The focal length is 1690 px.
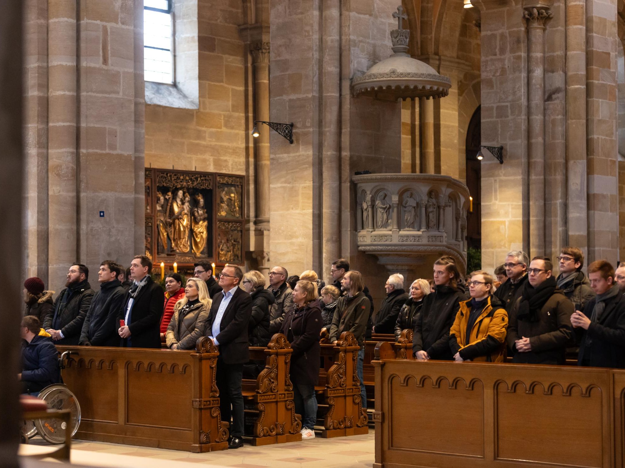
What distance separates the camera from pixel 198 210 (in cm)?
3156

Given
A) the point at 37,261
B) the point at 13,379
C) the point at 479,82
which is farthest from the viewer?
the point at 479,82

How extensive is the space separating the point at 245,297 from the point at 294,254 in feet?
32.3

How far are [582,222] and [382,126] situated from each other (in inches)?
244

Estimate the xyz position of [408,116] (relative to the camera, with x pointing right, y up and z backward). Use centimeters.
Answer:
(207, 253, -3632)

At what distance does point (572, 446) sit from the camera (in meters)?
11.2

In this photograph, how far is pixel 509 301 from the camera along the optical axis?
13096 millimetres

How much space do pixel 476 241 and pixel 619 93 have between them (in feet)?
26.7

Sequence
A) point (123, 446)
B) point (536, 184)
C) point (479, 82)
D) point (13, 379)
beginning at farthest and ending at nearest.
point (479, 82), point (536, 184), point (123, 446), point (13, 379)

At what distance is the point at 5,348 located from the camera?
2993 mm

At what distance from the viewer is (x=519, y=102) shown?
29.0m

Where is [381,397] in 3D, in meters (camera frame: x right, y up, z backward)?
(0.52, -1.25, -12.89)

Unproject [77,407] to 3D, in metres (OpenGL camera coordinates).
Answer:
(-2.07, -1.53, -14.85)

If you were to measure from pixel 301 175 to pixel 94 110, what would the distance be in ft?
16.9

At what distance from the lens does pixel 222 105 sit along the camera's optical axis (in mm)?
32861

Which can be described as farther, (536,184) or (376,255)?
(536,184)

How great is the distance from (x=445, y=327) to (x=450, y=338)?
11.1 inches

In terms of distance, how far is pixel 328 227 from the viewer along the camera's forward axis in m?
23.7

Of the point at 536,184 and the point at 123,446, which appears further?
the point at 536,184

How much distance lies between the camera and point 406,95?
2384 centimetres

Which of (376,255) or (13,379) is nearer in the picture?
(13,379)

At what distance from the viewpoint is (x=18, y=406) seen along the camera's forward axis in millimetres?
3045

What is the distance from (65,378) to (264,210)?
17.3m
